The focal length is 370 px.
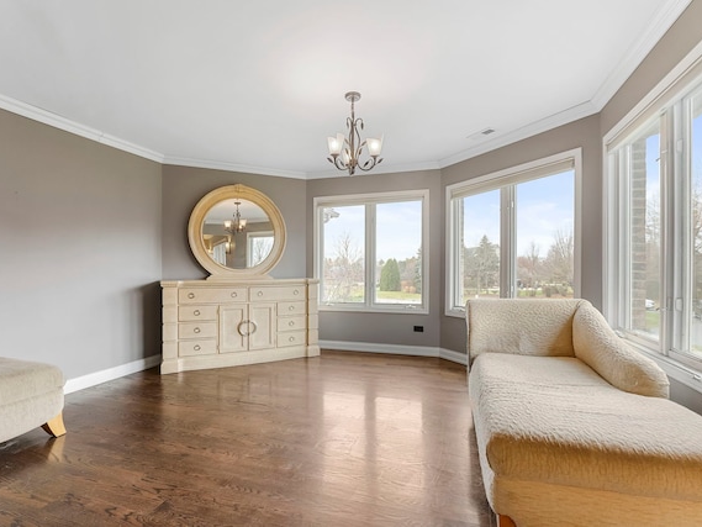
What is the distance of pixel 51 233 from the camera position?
312 centimetres

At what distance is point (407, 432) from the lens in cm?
248

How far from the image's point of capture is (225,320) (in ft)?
13.6

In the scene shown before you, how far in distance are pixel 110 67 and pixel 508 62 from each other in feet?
8.39

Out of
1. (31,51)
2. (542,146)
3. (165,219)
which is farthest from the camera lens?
(165,219)

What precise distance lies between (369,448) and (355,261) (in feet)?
9.87

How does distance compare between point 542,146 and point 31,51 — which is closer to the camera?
point 31,51

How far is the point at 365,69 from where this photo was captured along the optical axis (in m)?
2.45

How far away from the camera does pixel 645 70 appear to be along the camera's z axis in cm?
227

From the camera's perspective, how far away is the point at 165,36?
2060mm

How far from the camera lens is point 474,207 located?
4.33 meters

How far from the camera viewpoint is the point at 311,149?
4.10 m

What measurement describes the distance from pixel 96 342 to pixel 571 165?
15.1ft

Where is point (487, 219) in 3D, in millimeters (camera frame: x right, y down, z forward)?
(1512, -491, 4168)

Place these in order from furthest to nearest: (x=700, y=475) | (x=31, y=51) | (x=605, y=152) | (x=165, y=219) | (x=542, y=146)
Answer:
(x=165, y=219)
(x=542, y=146)
(x=605, y=152)
(x=31, y=51)
(x=700, y=475)

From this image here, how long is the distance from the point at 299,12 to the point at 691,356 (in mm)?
2590

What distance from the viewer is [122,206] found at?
380 cm

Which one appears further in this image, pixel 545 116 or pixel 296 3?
pixel 545 116

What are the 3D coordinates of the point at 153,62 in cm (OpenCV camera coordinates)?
(-125, -127, 232)

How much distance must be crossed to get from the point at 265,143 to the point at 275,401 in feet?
8.35

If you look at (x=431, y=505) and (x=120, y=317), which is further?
(x=120, y=317)

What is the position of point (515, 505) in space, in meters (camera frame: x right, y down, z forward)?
(0.53, 0.79, 1.23)

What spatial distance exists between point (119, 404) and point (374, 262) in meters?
3.16
